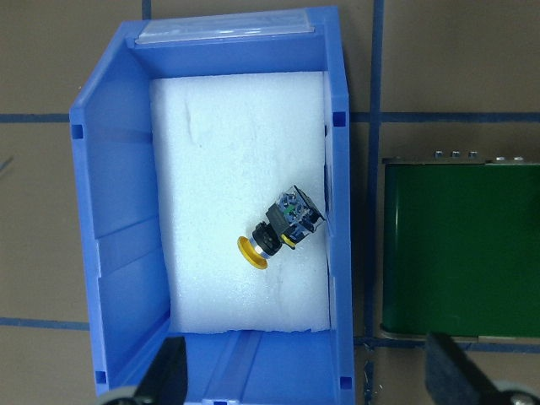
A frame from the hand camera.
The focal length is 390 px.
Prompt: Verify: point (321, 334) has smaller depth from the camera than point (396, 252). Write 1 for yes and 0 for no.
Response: 0

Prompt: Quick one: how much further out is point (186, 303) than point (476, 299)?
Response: about 0.068 meters

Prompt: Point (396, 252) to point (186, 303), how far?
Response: about 0.214 meters

